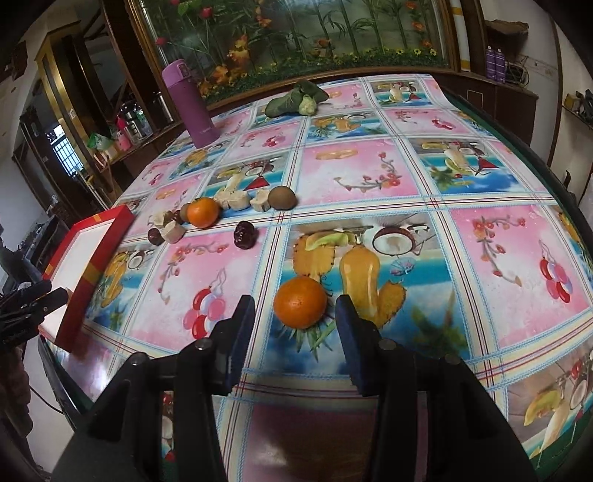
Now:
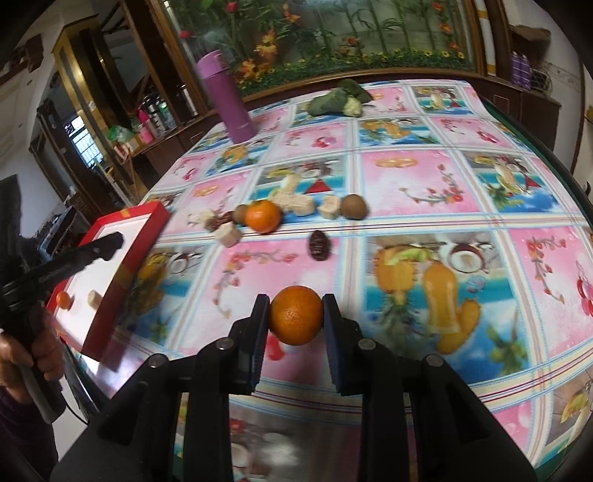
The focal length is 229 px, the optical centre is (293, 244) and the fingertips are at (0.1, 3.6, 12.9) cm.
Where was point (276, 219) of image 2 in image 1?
[214, 214]
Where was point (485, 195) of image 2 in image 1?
[427, 178]
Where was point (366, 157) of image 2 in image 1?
[309, 152]
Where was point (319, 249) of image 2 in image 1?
[240, 238]
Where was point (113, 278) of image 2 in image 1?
[82, 276]
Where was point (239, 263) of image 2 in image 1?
[182, 255]
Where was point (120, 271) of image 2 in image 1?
[88, 269]
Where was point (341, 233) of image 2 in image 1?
[270, 223]
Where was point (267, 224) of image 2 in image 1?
[204, 219]
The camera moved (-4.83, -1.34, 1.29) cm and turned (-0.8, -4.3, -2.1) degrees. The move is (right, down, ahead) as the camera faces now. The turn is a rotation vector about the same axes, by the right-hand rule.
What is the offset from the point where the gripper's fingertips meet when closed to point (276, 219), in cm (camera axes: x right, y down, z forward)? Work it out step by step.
In image 1: (214, 214)
Lens distortion: too large to triangulate
Depth by eye ≈ 22.0 cm
Right of the camera = (x − centre x) × depth ÷ focal length = (276 − 293) × 22.0 ÷ 229 = -1.6 cm
Down from the camera = (y − centre y) × depth ÷ focal length = (219 − 244) × 22.0 ÷ 229 = -2.4 cm
From the fingertips = (right, down, depth) − fingertips = (-1.6, -2.4, 22.0) − (0.1, 3.6, 12.9) = (-1.7, -6.0, 9.1) cm
Between the fingers? no
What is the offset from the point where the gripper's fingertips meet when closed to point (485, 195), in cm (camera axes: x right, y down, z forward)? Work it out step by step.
In image 1: (427, 178)
Lens distortion: too large to triangulate
Depth by eye ≈ 17.3 cm
Right of the camera ≈ 20.2 cm
Down from the camera ≈ -5.1 cm
From the fingertips = (right, down, depth) − fingertips = (20.2, -5.1, 17.3) − (0.1, 3.6, 12.9) = (20.1, -8.7, 4.4) cm
Between the fingers? no
